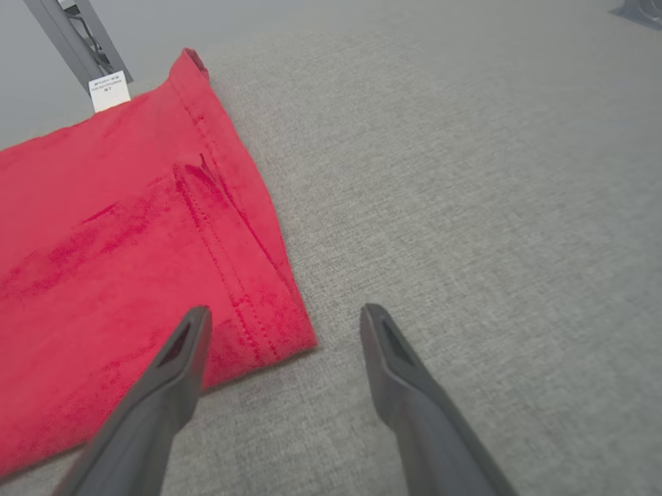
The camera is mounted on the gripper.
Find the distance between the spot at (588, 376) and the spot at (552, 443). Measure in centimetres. 2.1
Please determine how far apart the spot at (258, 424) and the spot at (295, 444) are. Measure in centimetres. 1.2
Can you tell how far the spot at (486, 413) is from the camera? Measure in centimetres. 9.4
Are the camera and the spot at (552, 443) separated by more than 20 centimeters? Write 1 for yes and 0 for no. 0
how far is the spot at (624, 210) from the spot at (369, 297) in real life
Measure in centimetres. 8.7
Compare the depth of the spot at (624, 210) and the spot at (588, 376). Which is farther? spot at (624, 210)
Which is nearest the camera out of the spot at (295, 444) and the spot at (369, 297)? spot at (295, 444)
